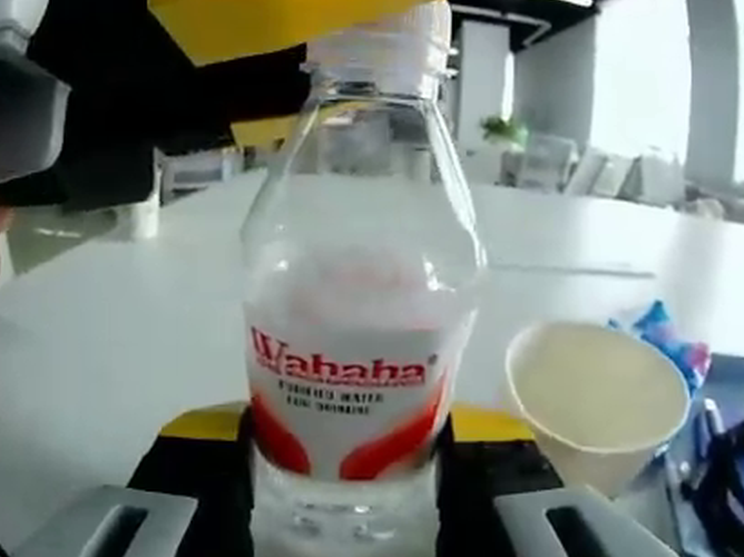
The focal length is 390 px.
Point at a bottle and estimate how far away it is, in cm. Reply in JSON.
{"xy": [363, 249], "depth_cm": 6.7}
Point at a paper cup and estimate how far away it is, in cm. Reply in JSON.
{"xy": [601, 398], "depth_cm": 11.4}
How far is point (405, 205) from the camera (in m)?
0.070
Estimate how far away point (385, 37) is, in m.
0.065
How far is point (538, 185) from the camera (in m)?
2.776
